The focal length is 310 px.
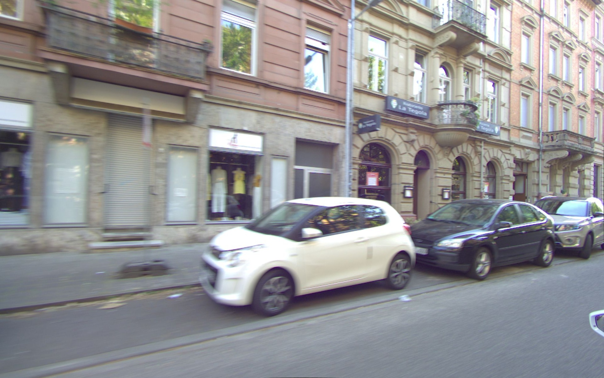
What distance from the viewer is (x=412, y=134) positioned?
12.7 meters

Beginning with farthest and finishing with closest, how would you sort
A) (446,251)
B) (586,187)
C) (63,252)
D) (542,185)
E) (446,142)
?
(586,187) > (542,185) > (446,142) > (63,252) > (446,251)

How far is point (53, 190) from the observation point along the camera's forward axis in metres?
7.02

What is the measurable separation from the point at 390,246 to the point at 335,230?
1022mm

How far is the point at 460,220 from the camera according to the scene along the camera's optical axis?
21.6 ft

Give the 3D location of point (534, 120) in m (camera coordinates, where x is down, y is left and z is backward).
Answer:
(-4.06, -13.73, -18.44)

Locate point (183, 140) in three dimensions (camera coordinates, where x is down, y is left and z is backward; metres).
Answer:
(-1.29, 3.23, -8.26)

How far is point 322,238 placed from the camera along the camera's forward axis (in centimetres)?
439

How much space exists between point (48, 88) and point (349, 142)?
27.9 ft

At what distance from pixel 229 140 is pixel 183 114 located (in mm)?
1412

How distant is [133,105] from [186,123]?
129 cm

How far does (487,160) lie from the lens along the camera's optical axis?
1662 cm

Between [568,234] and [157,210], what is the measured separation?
1081 centimetres

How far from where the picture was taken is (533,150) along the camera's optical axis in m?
18.1

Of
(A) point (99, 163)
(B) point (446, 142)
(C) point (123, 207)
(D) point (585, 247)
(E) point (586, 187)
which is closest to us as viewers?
(A) point (99, 163)

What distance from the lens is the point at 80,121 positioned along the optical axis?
710 centimetres

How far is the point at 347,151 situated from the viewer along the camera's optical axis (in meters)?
11.0

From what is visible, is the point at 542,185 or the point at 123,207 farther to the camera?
the point at 542,185

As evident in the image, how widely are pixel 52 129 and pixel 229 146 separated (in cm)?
402

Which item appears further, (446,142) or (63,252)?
(446,142)

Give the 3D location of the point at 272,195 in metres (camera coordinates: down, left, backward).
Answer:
(0.12, 0.99, -9.74)

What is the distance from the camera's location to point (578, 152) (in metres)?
19.9

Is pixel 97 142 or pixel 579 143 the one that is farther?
pixel 579 143
